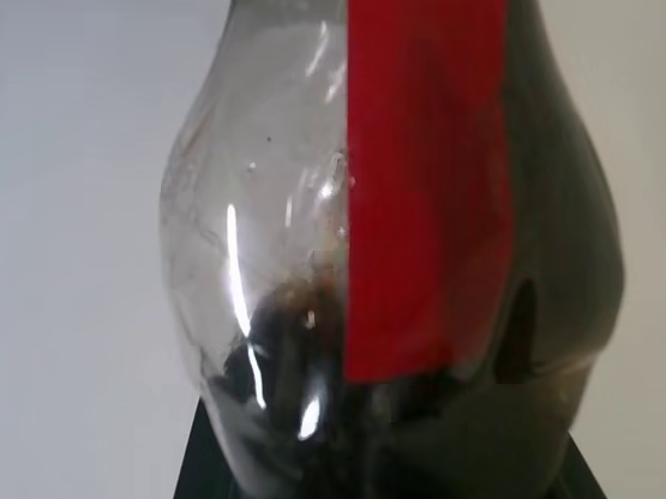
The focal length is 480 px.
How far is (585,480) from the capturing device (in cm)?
6.7

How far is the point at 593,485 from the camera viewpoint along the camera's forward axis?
2.65 inches

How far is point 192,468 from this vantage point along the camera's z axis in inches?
2.57

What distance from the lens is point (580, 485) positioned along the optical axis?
0.07m

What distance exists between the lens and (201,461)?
0.07 metres

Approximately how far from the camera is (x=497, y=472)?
0.225 ft

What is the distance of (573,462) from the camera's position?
69mm

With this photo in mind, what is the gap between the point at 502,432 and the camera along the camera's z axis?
0.08m
